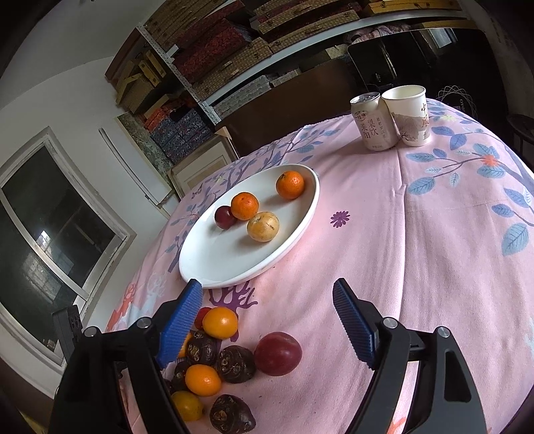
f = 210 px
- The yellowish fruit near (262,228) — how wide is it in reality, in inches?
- Approximately 1.6 in
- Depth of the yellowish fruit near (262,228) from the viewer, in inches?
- Approximately 10.0 in
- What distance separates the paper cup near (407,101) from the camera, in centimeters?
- Approximately 18.9 cm
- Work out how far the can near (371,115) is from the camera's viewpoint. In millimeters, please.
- Approximately 247 mm
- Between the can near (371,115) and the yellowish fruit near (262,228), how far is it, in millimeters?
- Approximately 235 mm
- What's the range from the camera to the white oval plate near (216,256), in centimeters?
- Approximately 32.4 cm
